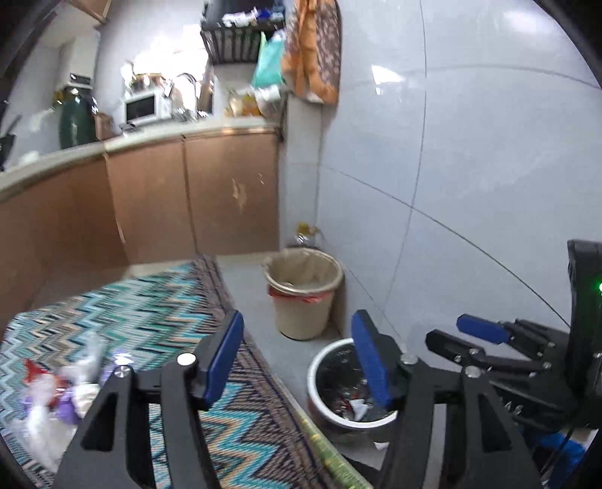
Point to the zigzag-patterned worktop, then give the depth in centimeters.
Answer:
(158, 324), 30.8 centimeters

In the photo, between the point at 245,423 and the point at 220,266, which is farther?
the point at 220,266

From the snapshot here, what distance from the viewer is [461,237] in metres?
0.322

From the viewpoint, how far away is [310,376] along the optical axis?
18.00 inches

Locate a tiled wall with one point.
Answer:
[489,169]

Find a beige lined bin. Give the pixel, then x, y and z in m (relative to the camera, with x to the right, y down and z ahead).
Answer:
[303, 290], at (0.016, 0.115, 0.710)

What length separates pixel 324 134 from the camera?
2.756 feet

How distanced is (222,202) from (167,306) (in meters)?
0.841

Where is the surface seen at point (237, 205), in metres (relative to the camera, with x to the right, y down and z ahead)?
(-0.304, -0.239, 1.125)

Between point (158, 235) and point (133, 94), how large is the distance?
113.6cm

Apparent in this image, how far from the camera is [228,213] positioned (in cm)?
113.1

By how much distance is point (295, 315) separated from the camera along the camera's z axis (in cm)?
78.7

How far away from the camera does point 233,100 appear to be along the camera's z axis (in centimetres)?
127.3

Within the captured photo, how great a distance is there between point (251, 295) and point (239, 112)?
1.182 meters

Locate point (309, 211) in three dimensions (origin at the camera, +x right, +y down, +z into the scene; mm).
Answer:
(52, -191, 1039)

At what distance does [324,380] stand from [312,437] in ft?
1.196

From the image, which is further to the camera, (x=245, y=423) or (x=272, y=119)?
(x=272, y=119)

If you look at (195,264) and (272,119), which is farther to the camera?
(272,119)

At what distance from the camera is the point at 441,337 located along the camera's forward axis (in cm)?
14.6

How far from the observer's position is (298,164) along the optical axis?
92.6 centimetres
